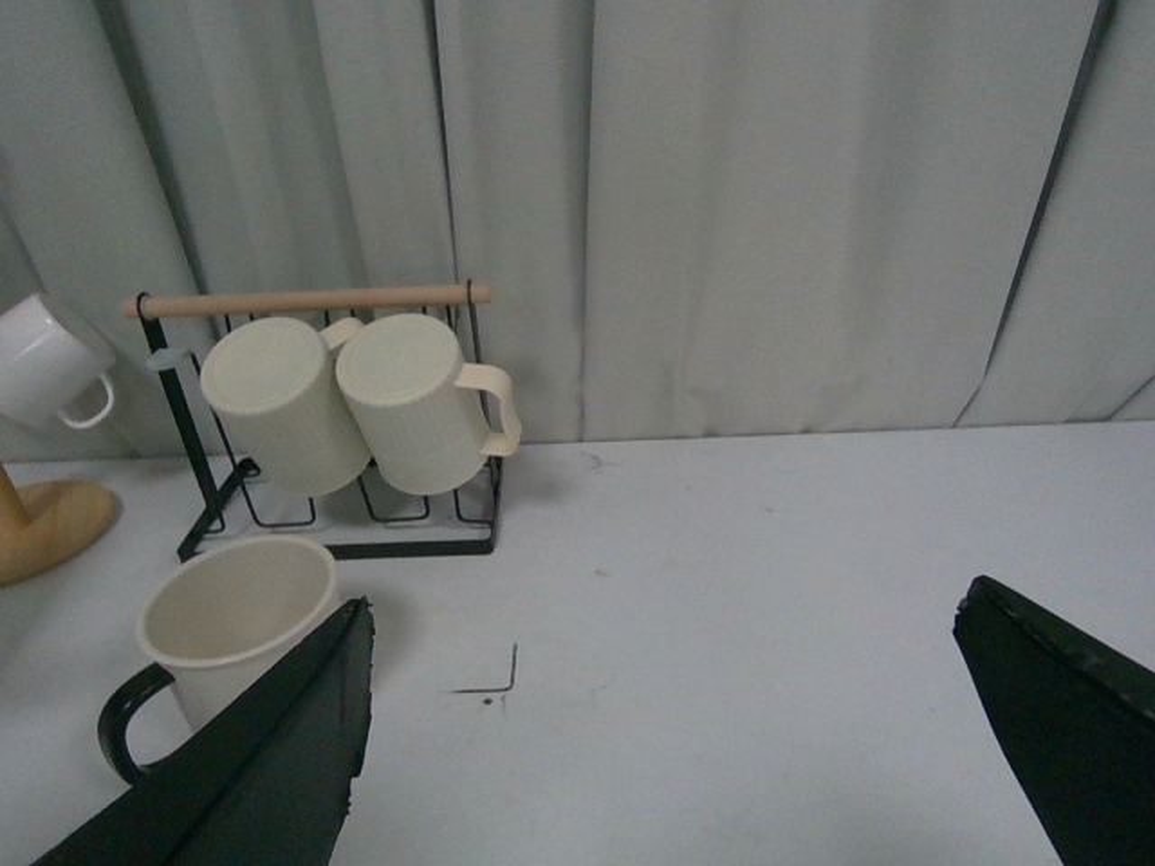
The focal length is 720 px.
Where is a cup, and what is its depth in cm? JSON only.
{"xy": [406, 379], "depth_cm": 41.4}
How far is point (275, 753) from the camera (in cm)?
7.3
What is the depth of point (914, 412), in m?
0.629
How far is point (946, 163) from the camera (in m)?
0.495
